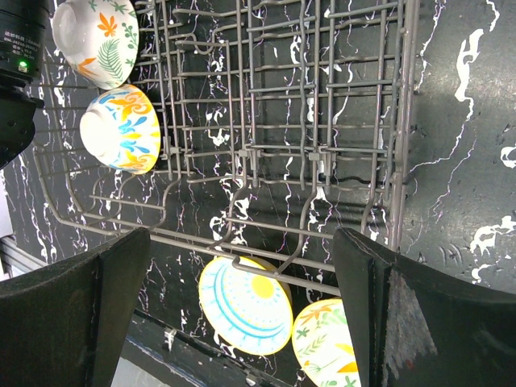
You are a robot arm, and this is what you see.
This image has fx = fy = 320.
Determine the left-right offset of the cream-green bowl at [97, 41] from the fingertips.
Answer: The left/right gap between the gripper fingers and the cream-green bowl at [97, 41] measures 17.1 cm to the left.
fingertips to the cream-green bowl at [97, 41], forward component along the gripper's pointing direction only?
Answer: The along-axis distance from the fingertips to the cream-green bowl at [97, 41] works out to 28.6 cm.
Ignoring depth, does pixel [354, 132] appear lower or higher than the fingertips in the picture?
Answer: In the picture, pixel [354, 132] appears higher than the fingertips.
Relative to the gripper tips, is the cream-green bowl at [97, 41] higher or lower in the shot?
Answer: In the shot, the cream-green bowl at [97, 41] appears higher than the gripper tips.
